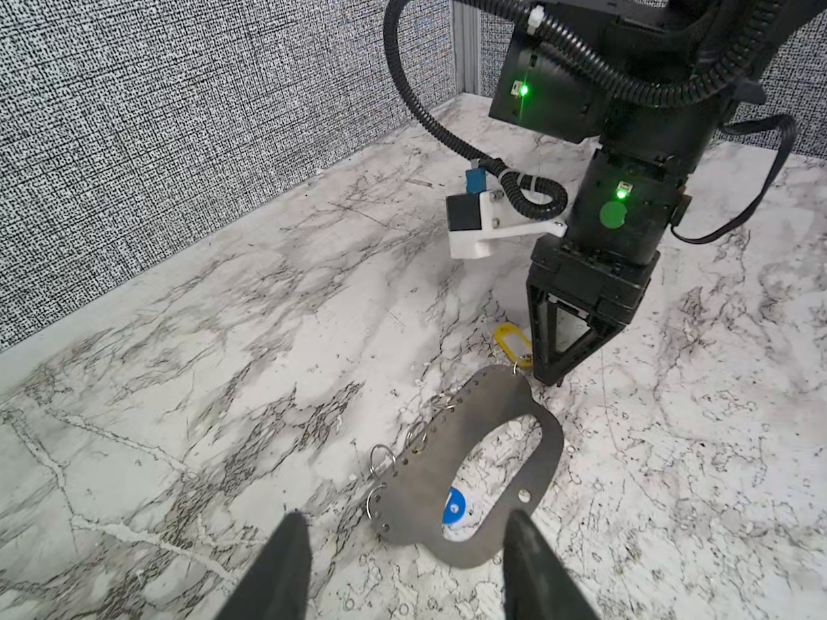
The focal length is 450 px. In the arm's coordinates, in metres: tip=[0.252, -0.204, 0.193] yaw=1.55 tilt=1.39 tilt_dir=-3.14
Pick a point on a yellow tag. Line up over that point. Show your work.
Yellow tag: pixel (515, 345)
Where the gripper would land: below the picture
Offset right in the picture: about 0.078 m
Offset up in the picture: about 0.226 m
Picture right, in the arm's axes = (cos(yaw), sin(yaw)) = (cos(1.55), sin(1.55)) = (0.021, 1.000)
Picture up, in the arm's axes = (-sin(yaw), cos(yaw)) = (-1.000, 0.021)
Move = offset right * picture right + offset up * picture up = 0.078 * (0.021, 1.000) + 0.226 * (-1.000, 0.021) = (-0.224, 0.083) m
Goal = tip + move = (0.252, -0.204) + (-0.224, 0.083) = (0.028, -0.121) m
Distance to move = sqrt((-0.224)^2 + 0.083^2) = 0.239 m
Lined up before the move (within 0.02 m)? 0.239 >= 0.02, so no
